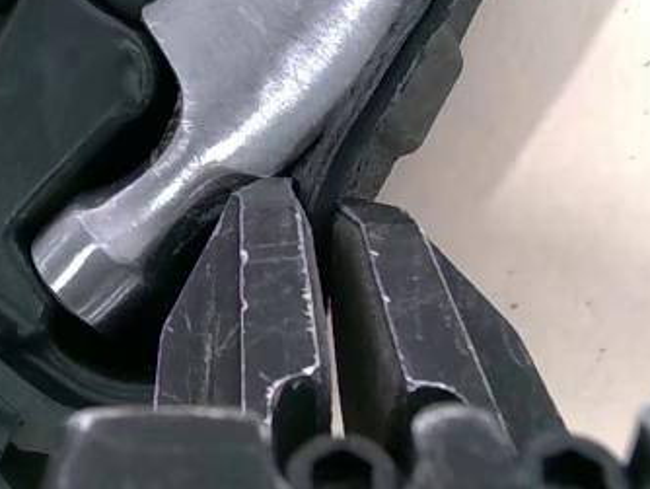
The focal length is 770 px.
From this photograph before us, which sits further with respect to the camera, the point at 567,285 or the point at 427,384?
the point at 567,285

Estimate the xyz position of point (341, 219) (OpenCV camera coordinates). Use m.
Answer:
(0.002, -0.003, 0.099)

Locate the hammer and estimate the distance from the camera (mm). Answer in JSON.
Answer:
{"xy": [267, 39], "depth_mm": 105}

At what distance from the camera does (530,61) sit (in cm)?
14.0

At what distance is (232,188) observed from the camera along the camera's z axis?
0.355 ft

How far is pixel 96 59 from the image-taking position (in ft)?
0.41

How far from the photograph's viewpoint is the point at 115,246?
110 mm

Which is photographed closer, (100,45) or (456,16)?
(456,16)

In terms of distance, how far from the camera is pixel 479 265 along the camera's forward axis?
137 millimetres

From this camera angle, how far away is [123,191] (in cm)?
11.1

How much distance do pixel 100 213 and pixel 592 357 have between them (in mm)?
81

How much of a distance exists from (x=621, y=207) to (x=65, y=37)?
98 mm

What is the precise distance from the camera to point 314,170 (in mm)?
105

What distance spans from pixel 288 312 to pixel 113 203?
0.05 meters

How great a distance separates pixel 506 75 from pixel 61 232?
3.26 inches

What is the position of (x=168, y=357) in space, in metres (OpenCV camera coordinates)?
(-0.014, 0.010, 0.071)

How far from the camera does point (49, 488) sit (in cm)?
4.8

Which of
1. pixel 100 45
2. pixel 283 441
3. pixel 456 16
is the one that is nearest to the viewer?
pixel 283 441
